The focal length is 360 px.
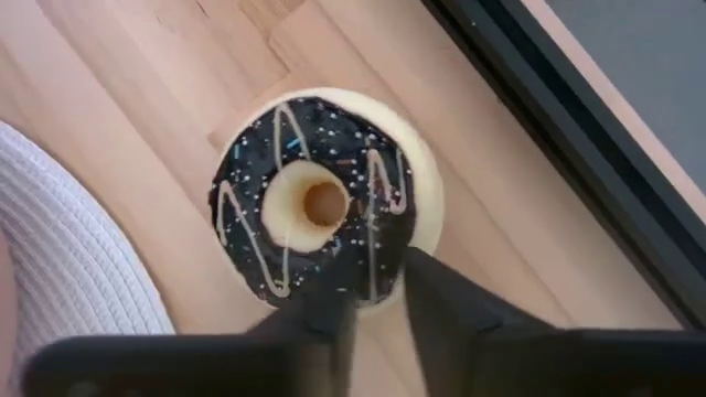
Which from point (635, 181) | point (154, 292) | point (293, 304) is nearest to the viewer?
point (293, 304)

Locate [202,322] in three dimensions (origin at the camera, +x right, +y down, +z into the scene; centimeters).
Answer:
(-6.2, 5.0, 15.0)

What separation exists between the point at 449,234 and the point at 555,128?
0.06m

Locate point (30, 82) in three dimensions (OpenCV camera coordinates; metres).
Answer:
(-0.140, -0.052, 0.155)

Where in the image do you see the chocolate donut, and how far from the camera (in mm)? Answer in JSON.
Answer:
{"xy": [320, 199], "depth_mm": 121}

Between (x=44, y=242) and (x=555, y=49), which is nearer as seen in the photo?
(x=555, y=49)

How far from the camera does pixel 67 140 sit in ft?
0.50

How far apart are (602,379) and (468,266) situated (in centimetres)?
11.1

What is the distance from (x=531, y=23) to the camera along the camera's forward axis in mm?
130

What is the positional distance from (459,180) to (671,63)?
0.10 m

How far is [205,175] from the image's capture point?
0.15 metres

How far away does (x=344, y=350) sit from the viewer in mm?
66

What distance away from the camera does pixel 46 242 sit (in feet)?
0.49

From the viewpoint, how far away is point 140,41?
0.504 feet

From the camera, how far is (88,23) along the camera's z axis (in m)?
0.15

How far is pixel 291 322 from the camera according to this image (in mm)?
61

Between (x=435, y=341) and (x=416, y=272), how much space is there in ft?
0.06

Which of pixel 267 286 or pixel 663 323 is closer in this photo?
pixel 267 286
